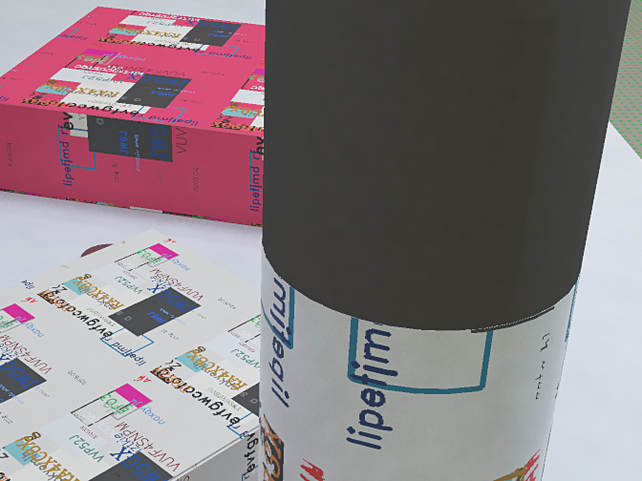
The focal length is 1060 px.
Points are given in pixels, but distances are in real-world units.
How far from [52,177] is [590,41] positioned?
45.5 cm

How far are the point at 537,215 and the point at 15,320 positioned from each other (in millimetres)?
291

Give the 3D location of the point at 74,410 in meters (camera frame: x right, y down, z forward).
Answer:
(-0.096, 0.066, 0.415)

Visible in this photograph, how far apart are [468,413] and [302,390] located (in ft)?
0.145

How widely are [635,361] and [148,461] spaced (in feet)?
0.822

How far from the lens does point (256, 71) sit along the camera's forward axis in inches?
26.56

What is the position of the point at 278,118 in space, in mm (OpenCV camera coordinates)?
(-10, -29, 254)

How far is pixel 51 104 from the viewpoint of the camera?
613 mm

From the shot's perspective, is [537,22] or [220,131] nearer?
[537,22]

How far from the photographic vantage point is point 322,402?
276 millimetres

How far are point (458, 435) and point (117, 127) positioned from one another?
383mm

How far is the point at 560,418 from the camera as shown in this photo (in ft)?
1.551

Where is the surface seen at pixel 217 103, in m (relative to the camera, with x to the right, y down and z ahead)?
(-0.061, -0.081, 0.625)

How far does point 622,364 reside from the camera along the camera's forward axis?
511mm

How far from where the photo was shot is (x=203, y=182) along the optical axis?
0.610 metres

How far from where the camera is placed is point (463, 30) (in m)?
0.217

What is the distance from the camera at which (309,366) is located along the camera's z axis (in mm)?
274

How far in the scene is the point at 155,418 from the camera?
1.353 feet

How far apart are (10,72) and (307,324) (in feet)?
1.465
